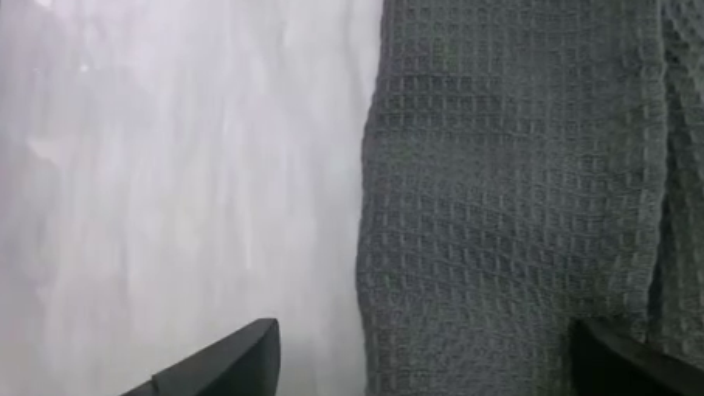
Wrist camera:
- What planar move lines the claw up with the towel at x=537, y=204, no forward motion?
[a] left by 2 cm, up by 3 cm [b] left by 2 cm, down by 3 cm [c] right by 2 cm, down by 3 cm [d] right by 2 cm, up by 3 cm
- [d]
